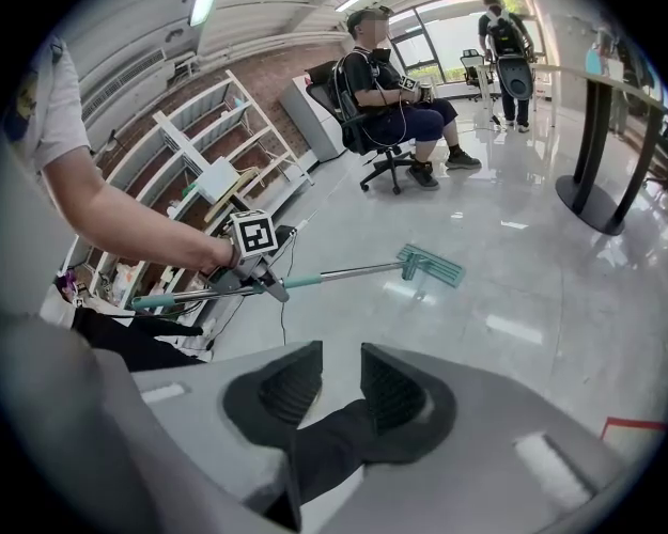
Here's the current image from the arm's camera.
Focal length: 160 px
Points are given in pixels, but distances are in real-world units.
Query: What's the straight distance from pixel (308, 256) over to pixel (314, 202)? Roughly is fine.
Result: 79 centimetres
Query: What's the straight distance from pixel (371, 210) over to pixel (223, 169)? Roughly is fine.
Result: 110 centimetres
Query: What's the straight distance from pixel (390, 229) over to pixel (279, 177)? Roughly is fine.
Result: 199 centimetres
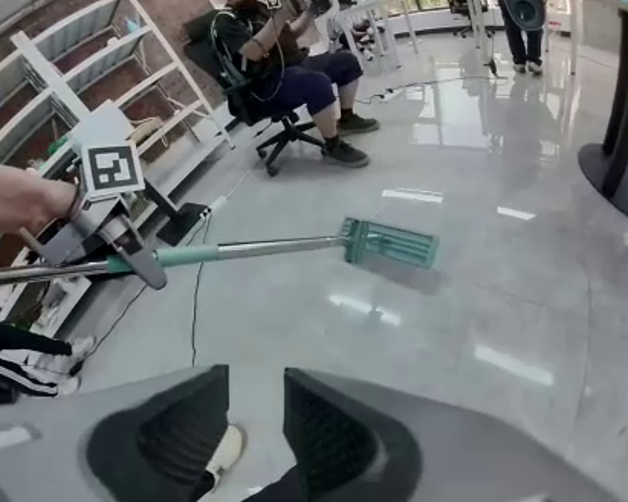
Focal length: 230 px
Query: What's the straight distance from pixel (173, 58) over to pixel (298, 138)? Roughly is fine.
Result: 119 centimetres
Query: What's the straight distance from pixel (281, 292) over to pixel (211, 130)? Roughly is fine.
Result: 219 centimetres
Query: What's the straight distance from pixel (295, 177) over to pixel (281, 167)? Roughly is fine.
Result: 20 centimetres
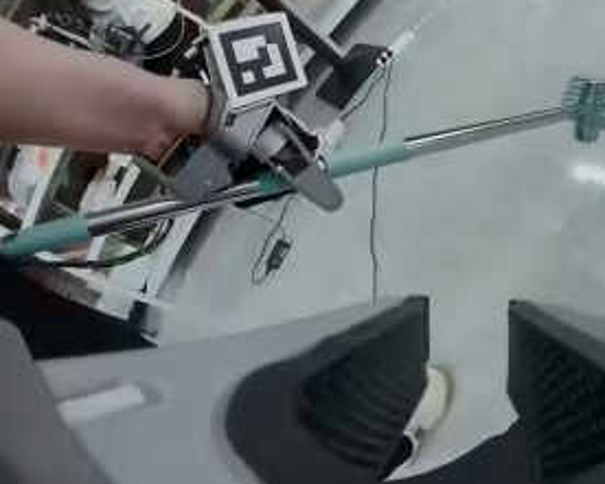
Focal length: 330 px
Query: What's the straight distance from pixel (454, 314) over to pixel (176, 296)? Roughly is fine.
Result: 182 centimetres
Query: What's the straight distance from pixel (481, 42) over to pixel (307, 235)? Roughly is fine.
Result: 94 centimetres
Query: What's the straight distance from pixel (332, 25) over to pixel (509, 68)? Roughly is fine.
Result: 119 centimetres
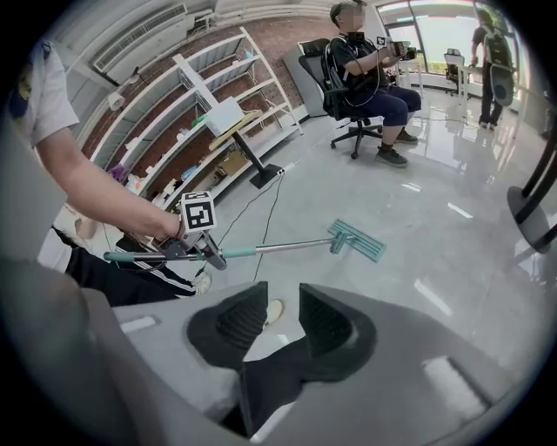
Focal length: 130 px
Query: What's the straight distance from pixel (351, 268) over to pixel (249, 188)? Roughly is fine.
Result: 135 centimetres
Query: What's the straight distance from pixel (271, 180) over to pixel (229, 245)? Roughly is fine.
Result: 80 centimetres
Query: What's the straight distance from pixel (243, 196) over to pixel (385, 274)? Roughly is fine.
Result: 148 centimetres
